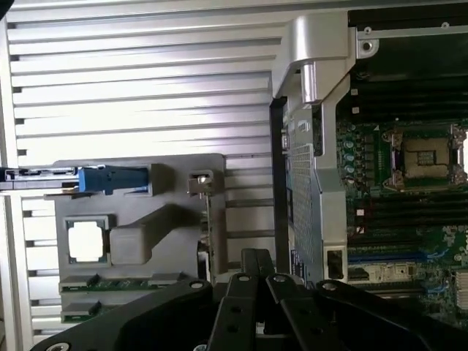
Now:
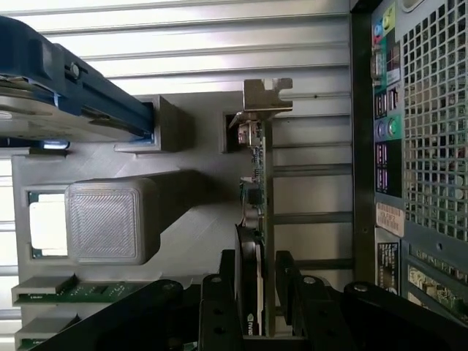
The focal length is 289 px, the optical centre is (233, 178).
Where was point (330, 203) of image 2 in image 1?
[263, 224]
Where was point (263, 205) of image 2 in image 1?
[209, 232]
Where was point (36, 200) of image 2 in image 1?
[72, 226]
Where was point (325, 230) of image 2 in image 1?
[260, 242]
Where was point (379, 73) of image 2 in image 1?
[284, 147]
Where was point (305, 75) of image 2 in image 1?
[245, 141]
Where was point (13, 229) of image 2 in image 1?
[55, 245]
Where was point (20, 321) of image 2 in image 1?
[59, 306]
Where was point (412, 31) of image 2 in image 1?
[290, 132]
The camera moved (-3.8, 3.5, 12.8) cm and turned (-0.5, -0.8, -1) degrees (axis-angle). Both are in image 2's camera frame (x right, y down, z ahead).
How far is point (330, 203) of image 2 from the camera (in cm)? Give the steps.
Same point in image 1: (263, 224)
Lens distortion: small
Without the rotation = (263, 224) rotated by (0.5, 0.8, 1) degrees = (266, 222)
Disparity in x = 266 - 330 = -64 px
Pixels from centre = 266 - 233 = 33 px
Depth = (focal length * move right - pixels from centre * move ahead) / disparity = (289 * (-3.8) - 33 * 12.8) / (-64) = (-1098.2 - 422.4) / (-64) = -1520.6 / (-64) = 23.8 cm
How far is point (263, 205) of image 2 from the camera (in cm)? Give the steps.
Same point in image 1: (209, 232)
Lens distortion: small
Without the rotation = (209, 232) rotated by (0.5, 0.8, 1) degrees = (212, 229)
Disparity in x = 212 - 263 = -51 px
Pixels from centre = 212 - 233 = -21 px
Depth = (focal length * move right - pixels from centre * move ahead) / disparity = (289 * (-3.8) - (-21) * 12.8) / (-51) = (-1098.2 - (-268.8)) / (-51) = -829.4 / (-51) = 16.3 cm
